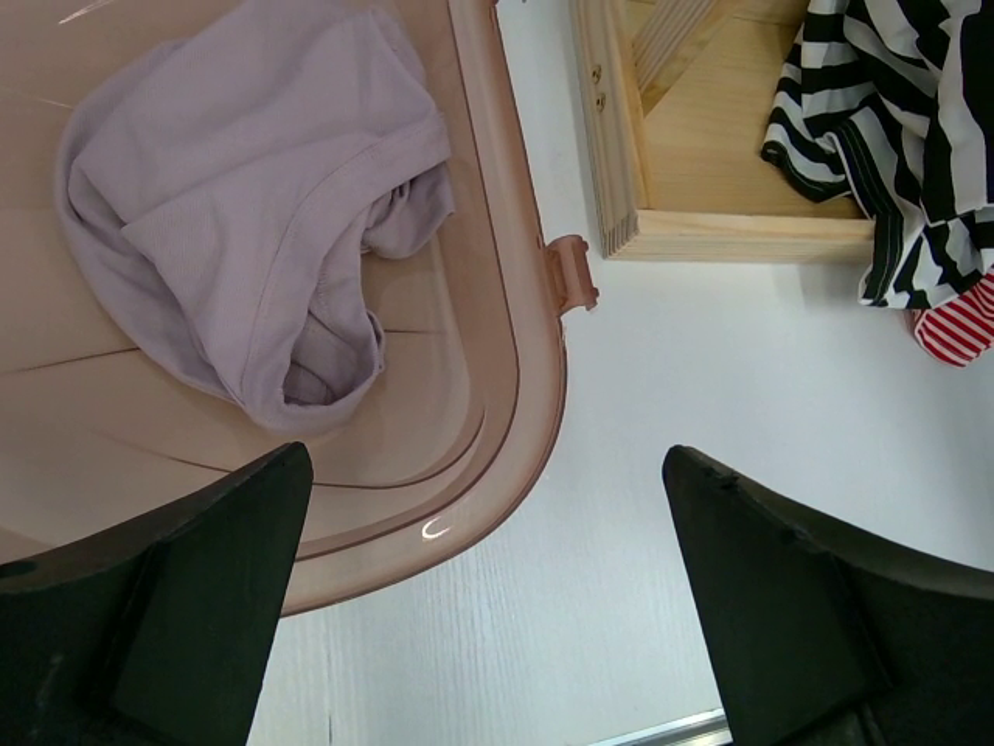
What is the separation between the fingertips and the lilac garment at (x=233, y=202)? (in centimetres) ~22.7 cm
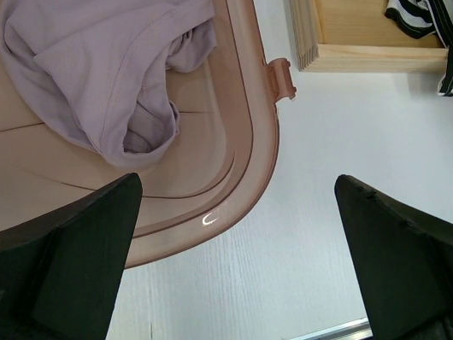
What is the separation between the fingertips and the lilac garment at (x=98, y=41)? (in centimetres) ~22.8 cm
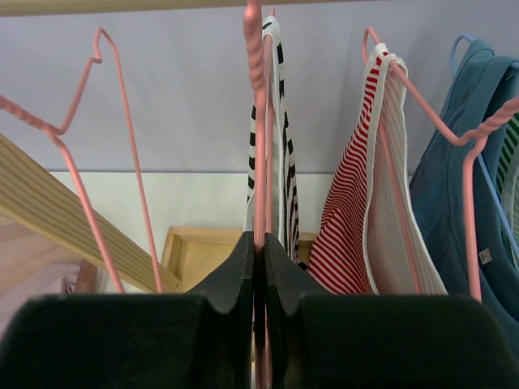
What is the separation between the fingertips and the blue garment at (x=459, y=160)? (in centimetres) ~23.8 cm
